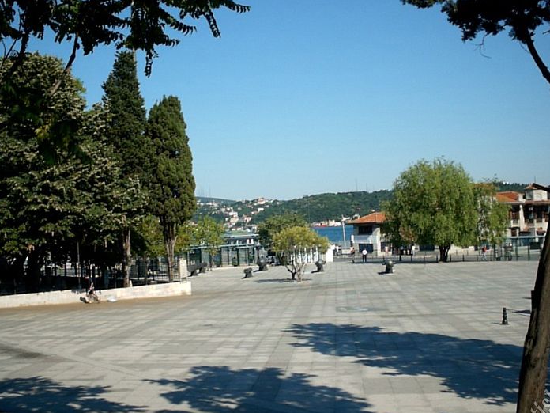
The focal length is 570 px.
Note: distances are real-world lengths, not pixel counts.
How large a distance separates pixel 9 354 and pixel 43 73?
1397cm

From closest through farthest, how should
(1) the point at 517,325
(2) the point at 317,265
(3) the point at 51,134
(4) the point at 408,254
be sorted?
(3) the point at 51,134 < (1) the point at 517,325 < (2) the point at 317,265 < (4) the point at 408,254

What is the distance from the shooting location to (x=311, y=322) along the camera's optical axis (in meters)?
19.4

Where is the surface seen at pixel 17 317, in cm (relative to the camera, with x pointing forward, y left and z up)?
(2383, 1060, -458)

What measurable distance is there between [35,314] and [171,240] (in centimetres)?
1096

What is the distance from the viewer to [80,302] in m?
28.5

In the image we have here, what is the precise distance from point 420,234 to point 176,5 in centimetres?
4620

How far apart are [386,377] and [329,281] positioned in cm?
2525

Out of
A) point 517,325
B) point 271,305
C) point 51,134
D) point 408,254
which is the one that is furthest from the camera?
point 408,254

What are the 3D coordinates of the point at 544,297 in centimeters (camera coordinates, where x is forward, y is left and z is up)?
(584, -276, -94)

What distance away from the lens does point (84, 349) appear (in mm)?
16073

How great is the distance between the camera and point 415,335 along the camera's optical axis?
15970mm

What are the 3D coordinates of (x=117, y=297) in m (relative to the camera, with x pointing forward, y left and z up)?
(29.68, 8.12, -4.66)

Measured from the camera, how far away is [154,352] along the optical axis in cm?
1526

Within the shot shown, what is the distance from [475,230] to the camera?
168ft

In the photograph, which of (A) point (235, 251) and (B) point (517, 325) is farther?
(A) point (235, 251)

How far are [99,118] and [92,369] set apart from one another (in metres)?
18.7

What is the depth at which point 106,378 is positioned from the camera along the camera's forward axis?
41.0ft

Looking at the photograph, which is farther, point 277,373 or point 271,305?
point 271,305

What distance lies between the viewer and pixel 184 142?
1395 inches

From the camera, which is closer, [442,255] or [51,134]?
[51,134]

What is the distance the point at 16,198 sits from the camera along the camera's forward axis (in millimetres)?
26107

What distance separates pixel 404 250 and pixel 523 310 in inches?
2134
